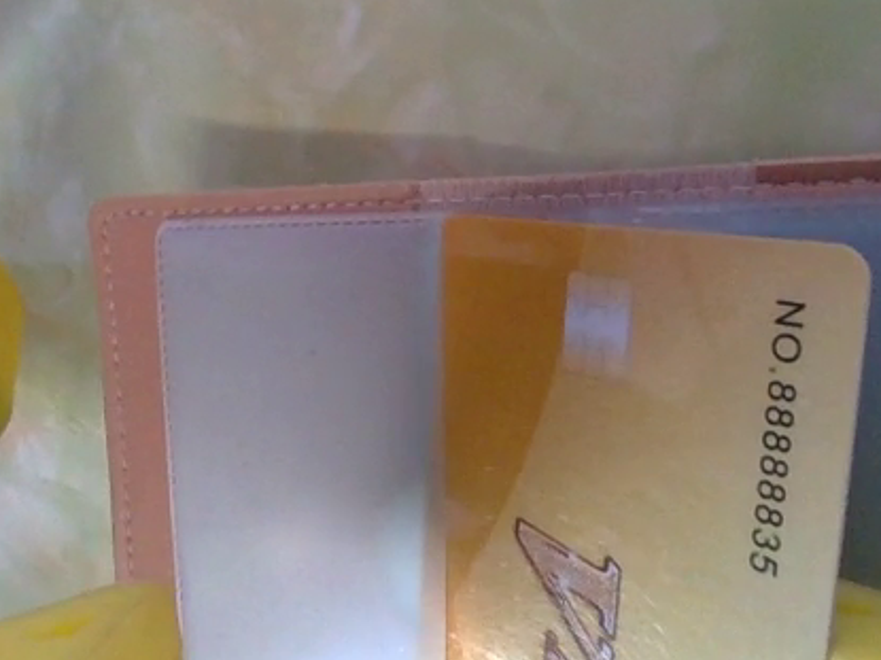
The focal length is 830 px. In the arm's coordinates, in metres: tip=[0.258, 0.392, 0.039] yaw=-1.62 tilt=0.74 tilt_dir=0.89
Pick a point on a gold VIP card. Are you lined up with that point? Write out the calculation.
Gold VIP card: at (652, 387)
Spot straight below the gripper: (453, 609)
Error right in the picture ≈ 0.026 m
Error up in the picture ≈ 0.027 m
Picture right, in the arm's axes = (cos(yaw), sin(yaw)) = (cos(-1.62), sin(-1.62)) = (-0.049, -0.999)
Picture up, in the arm's axes = (-sin(yaw), cos(yaw)) = (0.999, -0.049)
Move = error right × picture right + error up × picture up = 0.026 × (-0.049, -0.999) + 0.027 × (0.999, -0.049) = (0.026, -0.027) m
Target = tip + move = (0.258, 0.392) + (0.026, -0.027) = (0.284, 0.365) m
Distance to move = √(0.026² + (-0.027)²) = 0.037 m
Lined up (within 0.02 m)? 0.037 ≥ 0.02, so no
